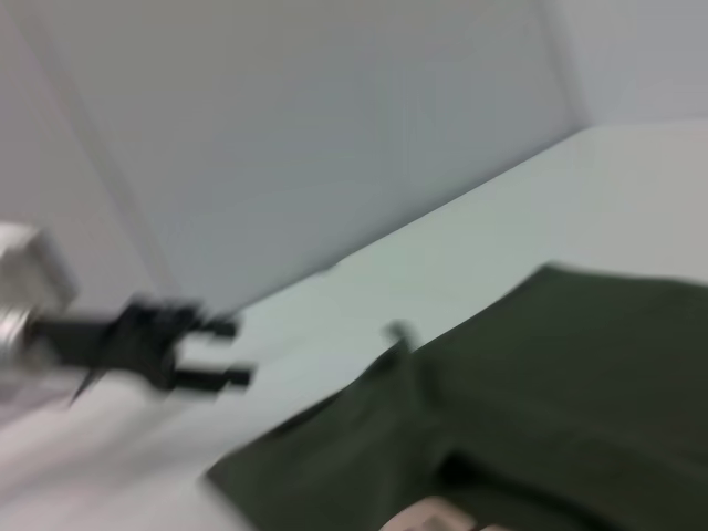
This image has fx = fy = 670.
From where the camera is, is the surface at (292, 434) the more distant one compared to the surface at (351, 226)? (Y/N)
N
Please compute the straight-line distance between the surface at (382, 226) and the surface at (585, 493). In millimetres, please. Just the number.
665
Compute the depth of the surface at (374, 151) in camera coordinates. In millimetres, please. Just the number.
987
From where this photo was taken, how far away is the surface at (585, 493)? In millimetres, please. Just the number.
373
